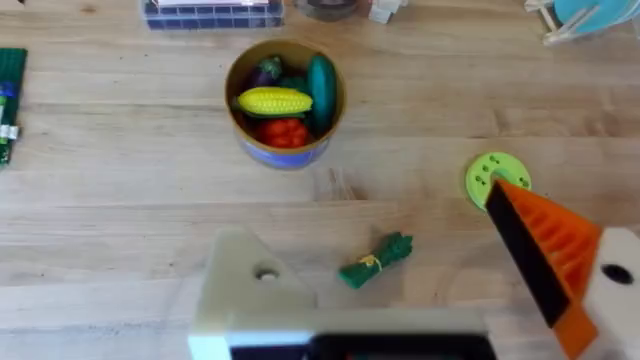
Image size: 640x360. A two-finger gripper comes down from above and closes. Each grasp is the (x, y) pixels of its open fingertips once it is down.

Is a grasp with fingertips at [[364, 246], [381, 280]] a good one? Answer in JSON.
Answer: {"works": true}

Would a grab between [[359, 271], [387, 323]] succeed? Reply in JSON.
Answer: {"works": false, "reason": "finger_hits_object"}

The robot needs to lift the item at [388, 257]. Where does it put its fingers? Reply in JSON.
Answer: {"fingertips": [[367, 245], [385, 276]]}

